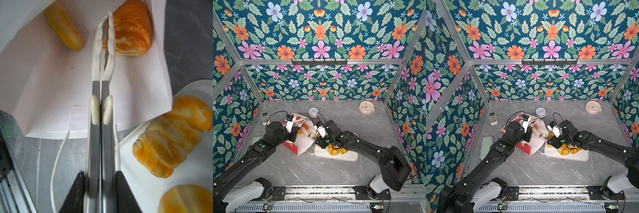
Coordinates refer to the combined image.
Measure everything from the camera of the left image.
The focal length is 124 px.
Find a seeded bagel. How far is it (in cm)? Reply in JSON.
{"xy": [65, 28], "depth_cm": 23.3}
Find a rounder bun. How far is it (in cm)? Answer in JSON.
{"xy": [191, 203], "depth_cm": 14.4}
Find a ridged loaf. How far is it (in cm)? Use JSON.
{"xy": [168, 138], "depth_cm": 16.0}
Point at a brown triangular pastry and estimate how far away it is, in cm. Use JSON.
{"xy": [130, 32], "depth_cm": 17.4}
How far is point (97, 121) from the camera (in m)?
0.093
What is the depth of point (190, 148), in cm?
15.3
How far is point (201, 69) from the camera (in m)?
0.203
